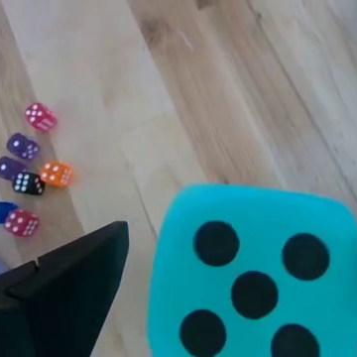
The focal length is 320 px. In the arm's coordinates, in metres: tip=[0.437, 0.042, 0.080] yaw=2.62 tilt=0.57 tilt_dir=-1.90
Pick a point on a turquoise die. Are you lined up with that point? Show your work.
Turquoise die: pixel (254, 273)
Going straight down, the gripper lands at: (248, 235)
Gap right in the image: about 0.002 m
Gap up in the image: about -0.013 m
Image right, in the arm's axes = (cos(yaw), sin(yaw)) = (cos(2.62), sin(2.62)) = (-0.867, 0.498)
Image up, in the arm's axes = (-sin(yaw), cos(yaw)) = (-0.498, -0.867)
Move = gap right * image right + gap up * image up = 0.002 * (-0.867, 0.498) + (-0.013) * (-0.498, -0.867) = (0.005, 0.012) m
Goal = tip + move = (0.437, 0.042) + (0.005, 0.012) = (0.442, 0.054) m
Distance to move = sqrt(0.005^2 + 0.012^2) = 0.013 m
Lined up (within 0.02 m)? 0.013 < 0.02, so yes
